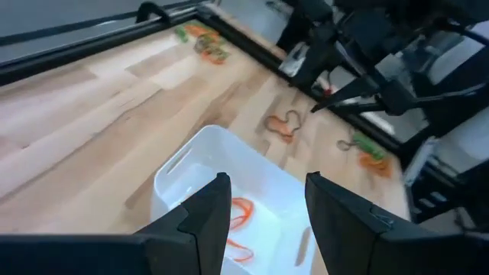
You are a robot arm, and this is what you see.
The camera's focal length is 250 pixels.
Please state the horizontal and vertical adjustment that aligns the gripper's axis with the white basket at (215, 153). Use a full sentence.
It's 58 millimeters to the left and 89 millimeters down in the gripper's frame.
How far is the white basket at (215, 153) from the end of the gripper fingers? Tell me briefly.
My estimate: 265 millimeters.
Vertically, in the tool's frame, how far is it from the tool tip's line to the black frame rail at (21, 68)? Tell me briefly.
Moving 33 millimeters up aligns it.
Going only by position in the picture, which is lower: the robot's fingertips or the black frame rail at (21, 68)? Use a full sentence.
In the picture, the robot's fingertips appear lower than the black frame rail at (21, 68).
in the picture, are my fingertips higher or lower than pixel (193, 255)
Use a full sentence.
The fingertips are higher in the picture.
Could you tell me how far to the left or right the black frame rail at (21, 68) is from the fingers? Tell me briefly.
From here, 325 millimeters to the left.
